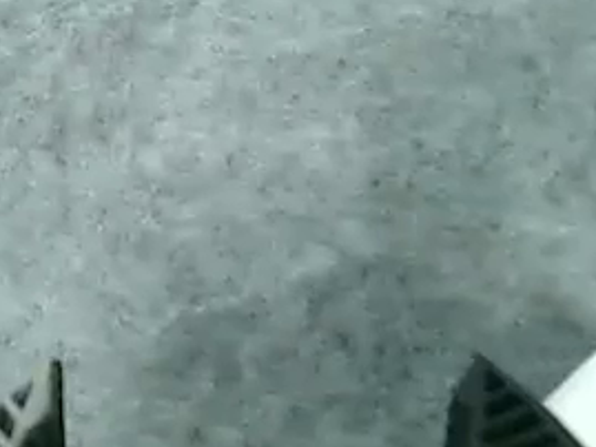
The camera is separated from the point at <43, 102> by 22.9 cm.
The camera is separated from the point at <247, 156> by 21.1 cm.
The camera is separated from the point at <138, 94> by 22.4 cm.
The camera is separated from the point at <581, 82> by 20.0 cm.
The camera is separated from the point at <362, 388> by 18.6 cm.
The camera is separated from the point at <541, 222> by 19.2 cm.
